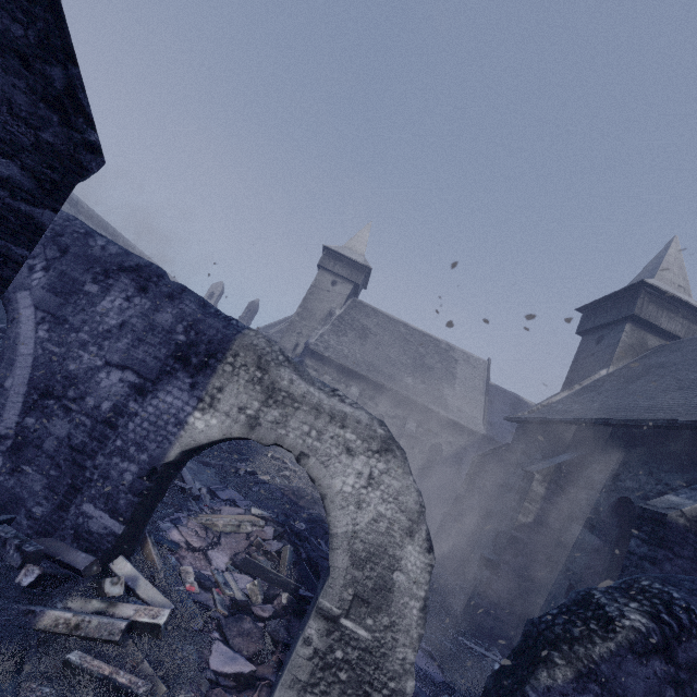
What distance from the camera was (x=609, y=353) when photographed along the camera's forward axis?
16141 mm

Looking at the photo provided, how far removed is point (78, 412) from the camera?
17.9 ft

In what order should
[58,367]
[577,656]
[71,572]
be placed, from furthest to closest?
[58,367], [71,572], [577,656]

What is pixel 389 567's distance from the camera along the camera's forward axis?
4629mm

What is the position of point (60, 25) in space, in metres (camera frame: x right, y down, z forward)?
(-2.53, -2.84, 3.07)

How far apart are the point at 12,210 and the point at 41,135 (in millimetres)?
725

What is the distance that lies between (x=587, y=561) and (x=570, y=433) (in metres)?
4.22

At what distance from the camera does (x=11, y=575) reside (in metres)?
4.35

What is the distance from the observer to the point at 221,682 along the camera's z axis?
4570 mm

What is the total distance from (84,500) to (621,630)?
22.3 ft

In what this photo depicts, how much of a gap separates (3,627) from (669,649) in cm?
682

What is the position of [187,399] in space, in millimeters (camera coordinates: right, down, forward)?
(-2472, 779, 5363)

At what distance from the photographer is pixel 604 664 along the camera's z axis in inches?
132

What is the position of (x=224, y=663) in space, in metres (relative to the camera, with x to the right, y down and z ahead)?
(-1.71, 4.36, 4.82)

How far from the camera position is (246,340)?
5.62 m

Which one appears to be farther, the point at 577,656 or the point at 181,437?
the point at 181,437

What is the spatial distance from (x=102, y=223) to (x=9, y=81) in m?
29.9

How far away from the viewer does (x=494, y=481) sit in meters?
14.8

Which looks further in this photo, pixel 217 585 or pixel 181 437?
pixel 217 585

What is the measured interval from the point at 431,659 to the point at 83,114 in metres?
10.5

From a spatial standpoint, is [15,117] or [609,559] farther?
[609,559]

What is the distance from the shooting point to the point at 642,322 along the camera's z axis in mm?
15898

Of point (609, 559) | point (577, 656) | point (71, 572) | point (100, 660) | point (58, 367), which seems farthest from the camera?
point (609, 559)
